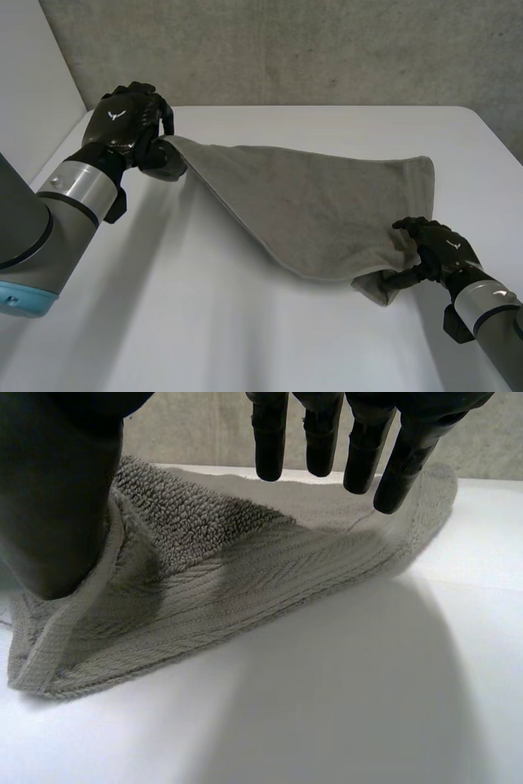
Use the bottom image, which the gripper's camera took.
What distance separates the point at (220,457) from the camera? ~725 millimetres
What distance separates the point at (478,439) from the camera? ~587 millimetres
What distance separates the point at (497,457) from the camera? ~591 millimetres
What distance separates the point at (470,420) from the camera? ~578 millimetres
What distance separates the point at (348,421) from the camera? ~629 millimetres
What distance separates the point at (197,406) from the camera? ~690 millimetres
